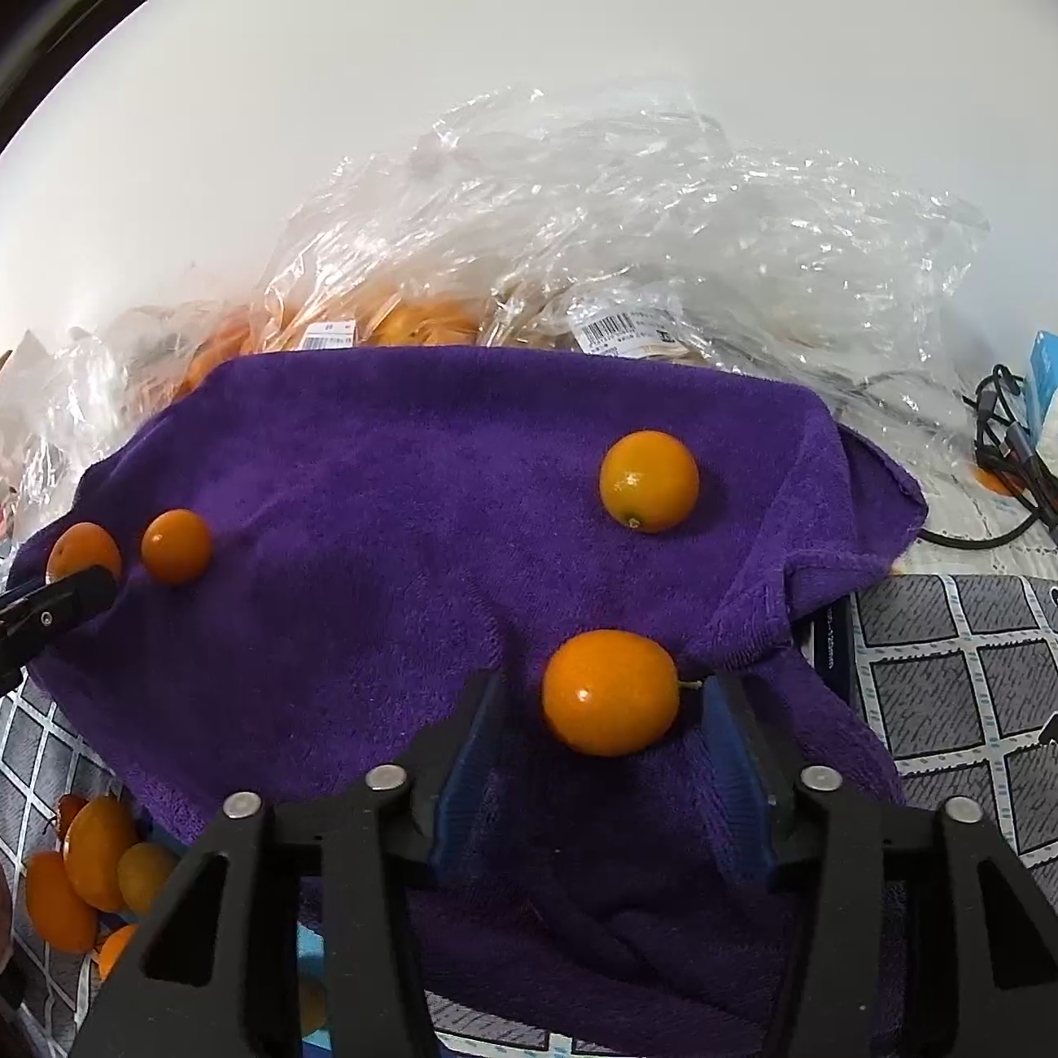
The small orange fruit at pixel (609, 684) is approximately 0.032 meters in width.
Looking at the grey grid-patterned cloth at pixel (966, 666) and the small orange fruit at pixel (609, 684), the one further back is the grey grid-patterned cloth.
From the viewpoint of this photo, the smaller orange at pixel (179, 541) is 0.144 meters away.
